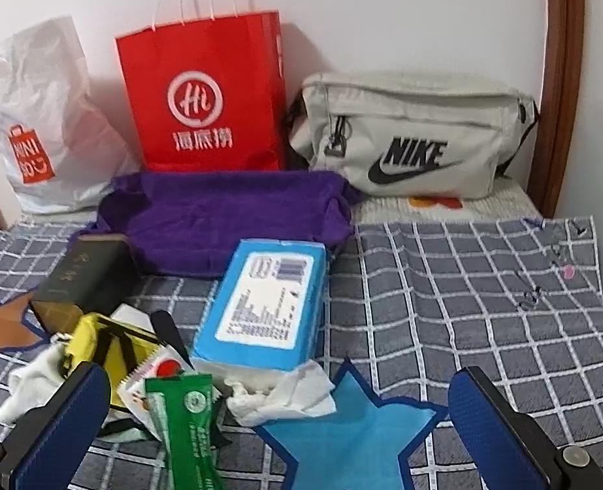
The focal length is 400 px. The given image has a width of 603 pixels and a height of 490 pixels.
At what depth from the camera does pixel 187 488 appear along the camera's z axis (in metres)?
0.244

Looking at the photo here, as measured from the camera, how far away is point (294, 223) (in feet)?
1.782

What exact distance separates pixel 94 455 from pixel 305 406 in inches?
7.33

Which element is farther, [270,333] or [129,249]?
[129,249]

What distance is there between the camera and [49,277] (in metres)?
0.377

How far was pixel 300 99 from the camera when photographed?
0.631 m

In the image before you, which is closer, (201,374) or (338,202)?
(201,374)

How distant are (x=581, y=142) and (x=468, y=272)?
38.7cm

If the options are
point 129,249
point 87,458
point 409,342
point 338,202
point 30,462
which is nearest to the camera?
point 30,462

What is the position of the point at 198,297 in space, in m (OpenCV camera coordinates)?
(-0.114, 0.058, 0.434)

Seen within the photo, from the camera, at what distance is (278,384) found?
293 millimetres

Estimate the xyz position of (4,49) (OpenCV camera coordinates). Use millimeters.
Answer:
(-434, -295, 421)

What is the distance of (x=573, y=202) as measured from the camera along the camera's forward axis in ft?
2.022

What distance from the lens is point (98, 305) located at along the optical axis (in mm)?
376

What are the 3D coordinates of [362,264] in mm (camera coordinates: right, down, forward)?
(72, 23, 469)

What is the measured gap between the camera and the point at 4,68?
17.30 inches

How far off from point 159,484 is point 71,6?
775 mm

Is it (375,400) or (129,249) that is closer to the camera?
(375,400)

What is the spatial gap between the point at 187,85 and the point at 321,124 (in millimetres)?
210

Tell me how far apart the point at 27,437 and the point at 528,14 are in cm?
80.3

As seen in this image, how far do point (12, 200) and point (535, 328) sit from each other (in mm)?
1090

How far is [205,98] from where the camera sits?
0.555m

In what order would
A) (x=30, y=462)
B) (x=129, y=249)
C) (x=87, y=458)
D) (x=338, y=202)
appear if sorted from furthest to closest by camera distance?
1. (x=338, y=202)
2. (x=129, y=249)
3. (x=87, y=458)
4. (x=30, y=462)
